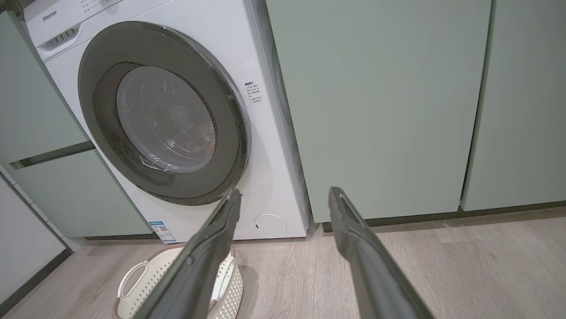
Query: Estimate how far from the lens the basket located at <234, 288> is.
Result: approximately 55.1 centimeters
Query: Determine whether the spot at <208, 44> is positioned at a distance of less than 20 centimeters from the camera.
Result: no
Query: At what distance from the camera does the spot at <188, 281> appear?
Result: approximately 6.1 centimeters
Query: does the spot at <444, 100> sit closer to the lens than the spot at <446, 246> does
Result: yes
